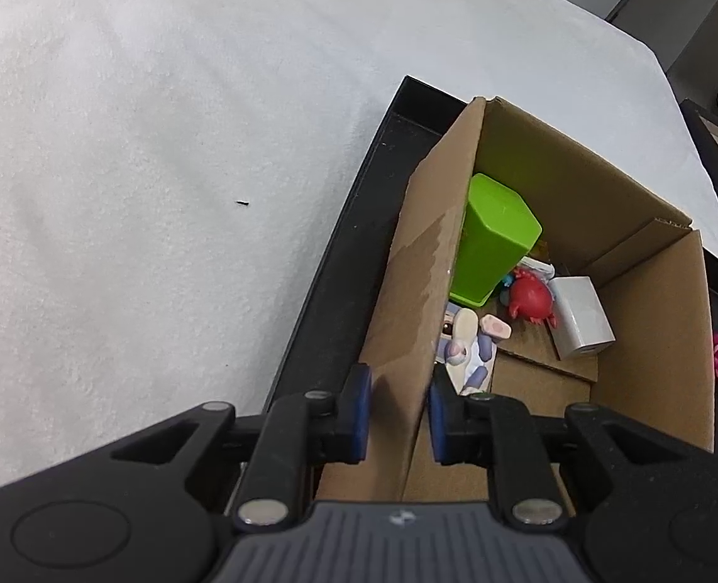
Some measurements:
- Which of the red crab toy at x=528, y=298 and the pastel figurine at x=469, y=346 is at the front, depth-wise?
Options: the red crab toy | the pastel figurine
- the pastel figurine
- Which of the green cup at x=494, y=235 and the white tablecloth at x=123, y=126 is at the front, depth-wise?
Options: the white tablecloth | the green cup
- the green cup
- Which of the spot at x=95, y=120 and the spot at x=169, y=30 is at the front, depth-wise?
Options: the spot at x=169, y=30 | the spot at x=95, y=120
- the spot at x=95, y=120
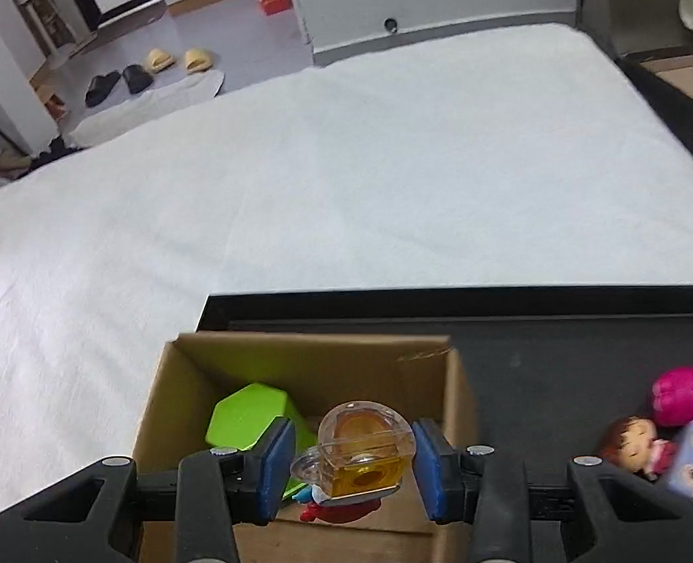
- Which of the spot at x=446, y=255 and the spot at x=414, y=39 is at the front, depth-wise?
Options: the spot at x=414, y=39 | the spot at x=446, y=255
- the spot at x=446, y=255
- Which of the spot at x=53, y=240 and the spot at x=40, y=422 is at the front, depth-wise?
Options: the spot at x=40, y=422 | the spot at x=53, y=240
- the spot at x=40, y=422
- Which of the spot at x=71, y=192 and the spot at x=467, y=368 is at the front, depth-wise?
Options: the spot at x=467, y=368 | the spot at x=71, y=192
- the spot at x=467, y=368
